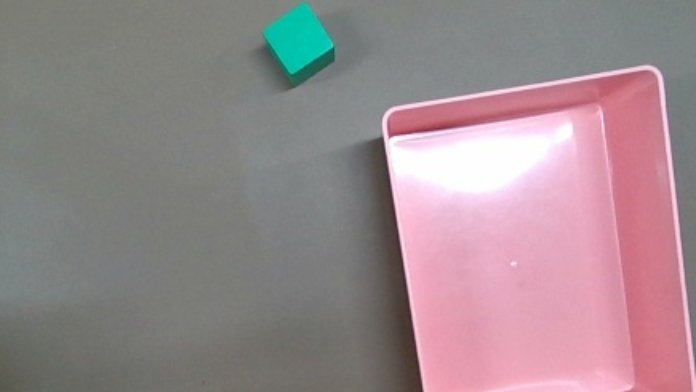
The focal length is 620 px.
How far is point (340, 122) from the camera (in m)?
0.614
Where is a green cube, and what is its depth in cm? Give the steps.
Position in the image: (298, 39)
Edges: (283, 17), (317, 71)
Span in the image = √((317 - 283)² + (71 - 17)²) = 64 px
True span ≈ 5.6 cm
Distance from the camera = focal length · true span / span in the image = 620 · 5.6 / 64 = 54.2 cm
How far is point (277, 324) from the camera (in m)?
0.637
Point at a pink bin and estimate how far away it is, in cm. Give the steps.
Position in the image: (533, 191)
Edges: (409, 289), (681, 247)
Span in the image = √((681 - 409)² + (289 - 247)²) = 275 px
True span ≈ 25.1 cm
Distance from the camera = focal length · true span / span in the image = 620 · 25.1 / 275 = 56.6 cm
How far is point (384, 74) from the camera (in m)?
0.609
